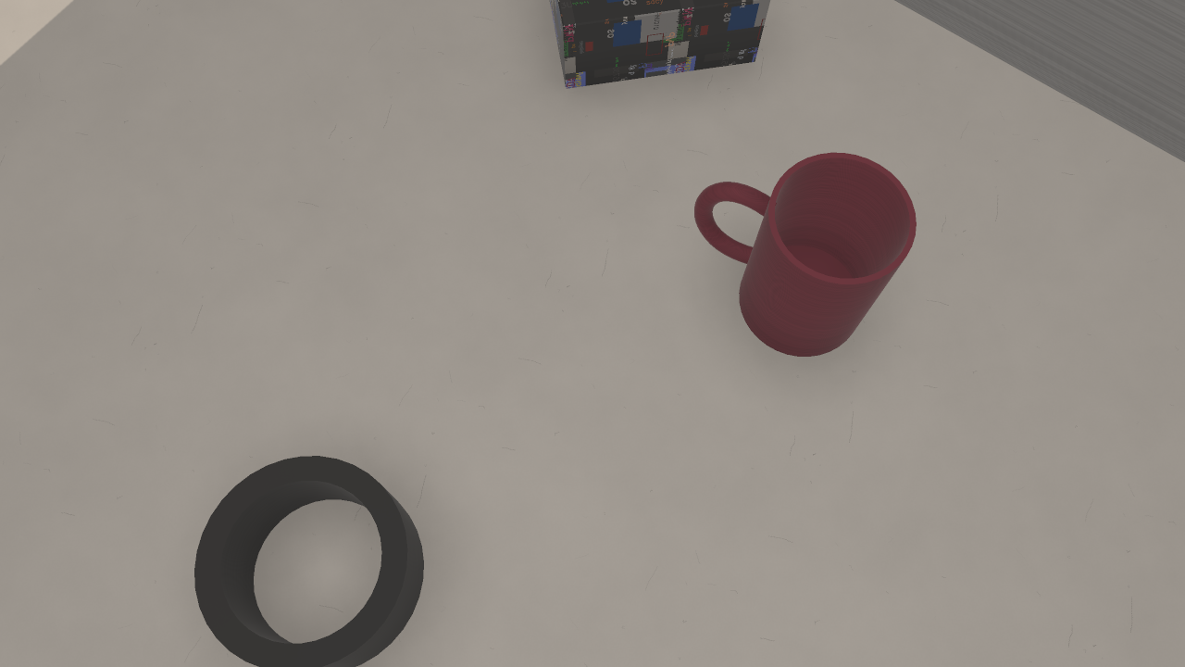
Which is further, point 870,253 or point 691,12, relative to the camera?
point 691,12

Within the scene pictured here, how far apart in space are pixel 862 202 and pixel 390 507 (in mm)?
283

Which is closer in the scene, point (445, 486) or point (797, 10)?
point (445, 486)

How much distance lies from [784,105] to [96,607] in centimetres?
48.0

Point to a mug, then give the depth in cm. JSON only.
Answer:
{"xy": [827, 234], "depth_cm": 55.3}

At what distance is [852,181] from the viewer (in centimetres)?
49.7

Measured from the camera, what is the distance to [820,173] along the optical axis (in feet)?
1.62

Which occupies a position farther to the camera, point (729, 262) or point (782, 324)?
point (729, 262)

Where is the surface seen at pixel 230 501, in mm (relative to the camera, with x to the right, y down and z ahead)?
(-175, 81, 476)

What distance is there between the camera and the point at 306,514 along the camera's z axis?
522 mm

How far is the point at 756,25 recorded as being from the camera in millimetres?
586

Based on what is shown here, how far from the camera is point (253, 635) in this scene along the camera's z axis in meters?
0.45

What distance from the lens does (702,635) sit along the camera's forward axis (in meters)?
0.50

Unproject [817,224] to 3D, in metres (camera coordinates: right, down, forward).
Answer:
(0.125, -0.060, 0.546)

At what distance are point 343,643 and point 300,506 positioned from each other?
0.09 metres

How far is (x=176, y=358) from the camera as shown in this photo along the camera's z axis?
55.3cm

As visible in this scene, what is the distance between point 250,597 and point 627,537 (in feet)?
0.64

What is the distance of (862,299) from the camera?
0.48 metres
